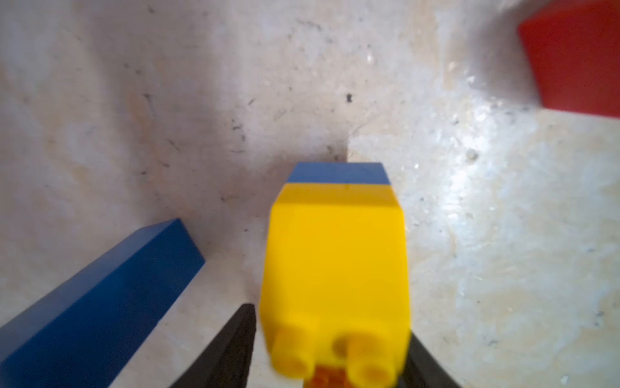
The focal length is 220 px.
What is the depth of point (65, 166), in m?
0.119
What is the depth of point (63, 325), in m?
0.072
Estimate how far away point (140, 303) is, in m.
0.095
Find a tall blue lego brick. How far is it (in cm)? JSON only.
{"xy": [69, 342], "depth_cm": 7.3}
